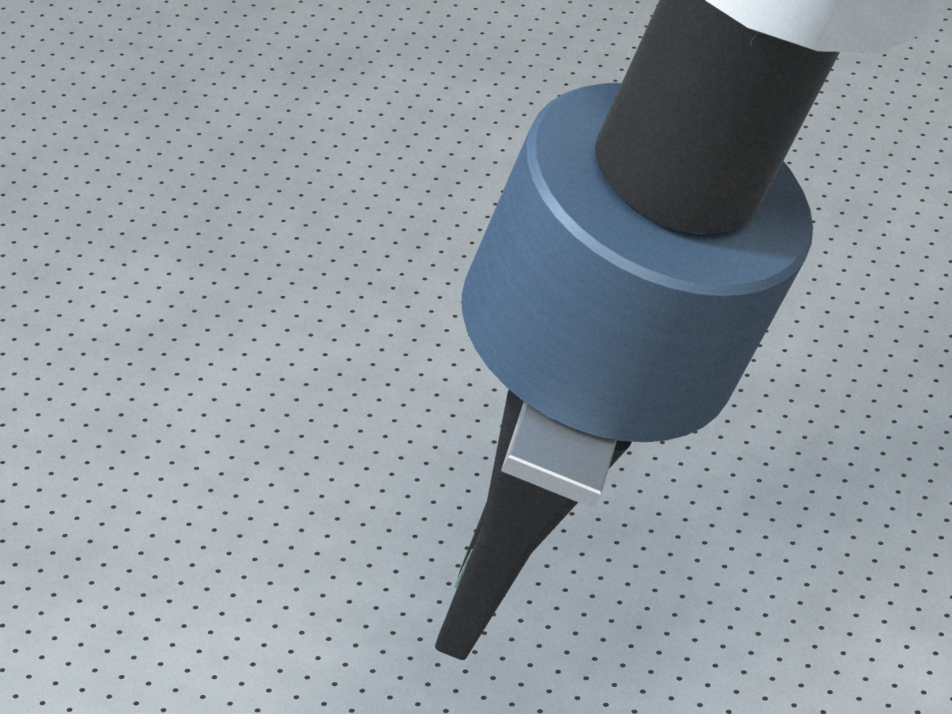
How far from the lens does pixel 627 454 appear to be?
1.38 meters

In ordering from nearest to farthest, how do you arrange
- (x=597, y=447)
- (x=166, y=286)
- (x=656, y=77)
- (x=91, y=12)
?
(x=656, y=77), (x=597, y=447), (x=166, y=286), (x=91, y=12)

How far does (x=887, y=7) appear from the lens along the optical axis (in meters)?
0.57

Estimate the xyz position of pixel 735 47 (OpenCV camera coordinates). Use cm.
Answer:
(5.6, -6.7, 59.6)

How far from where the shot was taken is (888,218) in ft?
5.07

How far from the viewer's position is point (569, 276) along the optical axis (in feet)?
2.07

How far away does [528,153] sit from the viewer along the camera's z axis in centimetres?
64.1

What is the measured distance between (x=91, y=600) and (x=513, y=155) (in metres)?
0.43

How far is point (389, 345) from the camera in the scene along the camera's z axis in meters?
1.46

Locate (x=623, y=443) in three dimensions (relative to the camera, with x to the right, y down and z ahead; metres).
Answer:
(0.036, 0.021, 0.670)

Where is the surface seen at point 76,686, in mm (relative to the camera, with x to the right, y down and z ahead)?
(-181, 149, 1254)

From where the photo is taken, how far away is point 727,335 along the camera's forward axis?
64.0cm

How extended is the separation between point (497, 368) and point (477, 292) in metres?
0.02

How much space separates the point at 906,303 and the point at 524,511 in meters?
0.82

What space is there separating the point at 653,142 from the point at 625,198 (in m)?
0.02

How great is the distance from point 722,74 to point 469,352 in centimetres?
85.3

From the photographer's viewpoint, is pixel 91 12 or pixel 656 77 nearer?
pixel 656 77

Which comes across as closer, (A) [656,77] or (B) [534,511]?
(A) [656,77]

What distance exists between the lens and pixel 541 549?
1327 mm

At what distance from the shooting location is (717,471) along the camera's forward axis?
4.503 ft

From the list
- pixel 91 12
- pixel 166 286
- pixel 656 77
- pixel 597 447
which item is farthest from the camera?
pixel 91 12

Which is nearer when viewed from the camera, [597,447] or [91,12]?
[597,447]

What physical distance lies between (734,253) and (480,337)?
0.07 meters
